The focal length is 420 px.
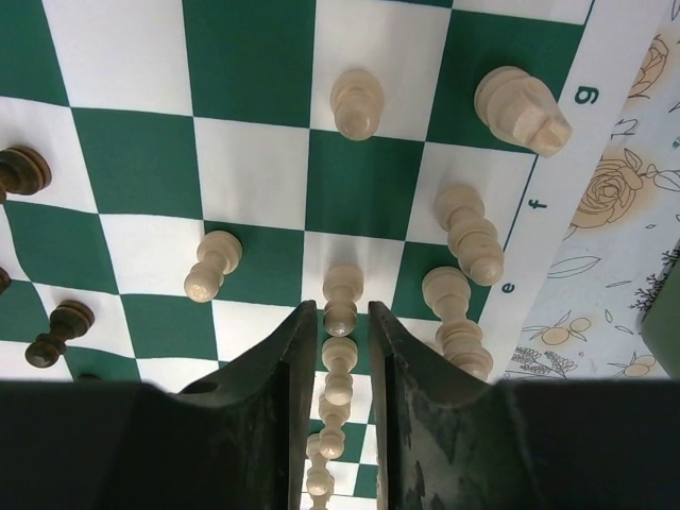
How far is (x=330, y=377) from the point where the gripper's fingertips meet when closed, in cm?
3.4

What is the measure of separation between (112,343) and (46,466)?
0.179 metres

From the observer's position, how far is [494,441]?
37 mm

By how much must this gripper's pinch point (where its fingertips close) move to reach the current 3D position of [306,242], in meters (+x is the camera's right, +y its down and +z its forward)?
(-0.012, -0.026, 0.006)

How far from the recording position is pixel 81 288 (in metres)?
0.169

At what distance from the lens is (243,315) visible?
0.577 ft

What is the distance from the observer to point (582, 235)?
151mm

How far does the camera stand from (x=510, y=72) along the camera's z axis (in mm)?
114

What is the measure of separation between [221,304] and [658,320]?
0.175m

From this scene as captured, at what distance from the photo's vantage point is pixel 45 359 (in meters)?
0.158

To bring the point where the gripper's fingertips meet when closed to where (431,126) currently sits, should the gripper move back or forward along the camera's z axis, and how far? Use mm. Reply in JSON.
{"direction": "back", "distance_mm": 19}

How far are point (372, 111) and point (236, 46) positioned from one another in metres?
0.048

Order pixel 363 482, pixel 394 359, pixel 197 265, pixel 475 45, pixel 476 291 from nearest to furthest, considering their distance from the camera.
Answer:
pixel 394 359, pixel 475 45, pixel 197 265, pixel 476 291, pixel 363 482

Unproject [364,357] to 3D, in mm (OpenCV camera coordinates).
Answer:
(9, 44, 188)

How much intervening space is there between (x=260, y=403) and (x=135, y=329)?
141 mm

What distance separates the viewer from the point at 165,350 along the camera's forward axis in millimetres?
188

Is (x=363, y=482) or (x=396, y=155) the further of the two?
(x=363, y=482)

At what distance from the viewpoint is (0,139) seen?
13.6cm

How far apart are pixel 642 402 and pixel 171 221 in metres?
0.149

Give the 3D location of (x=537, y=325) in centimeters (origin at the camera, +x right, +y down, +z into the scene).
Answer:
(8.2, 2.8, 17.6)

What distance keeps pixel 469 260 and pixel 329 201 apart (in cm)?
5.5

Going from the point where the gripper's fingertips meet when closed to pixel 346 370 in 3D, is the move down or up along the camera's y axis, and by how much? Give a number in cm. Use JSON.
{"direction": "down", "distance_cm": 2.7}

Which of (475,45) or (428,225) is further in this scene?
(428,225)

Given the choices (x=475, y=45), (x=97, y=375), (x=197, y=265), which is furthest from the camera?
(x=97, y=375)

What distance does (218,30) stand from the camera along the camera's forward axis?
4.61 inches

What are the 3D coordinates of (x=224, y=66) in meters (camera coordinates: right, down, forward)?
(-0.035, -0.057, 0.122)

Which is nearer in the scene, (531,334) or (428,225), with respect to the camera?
(428,225)
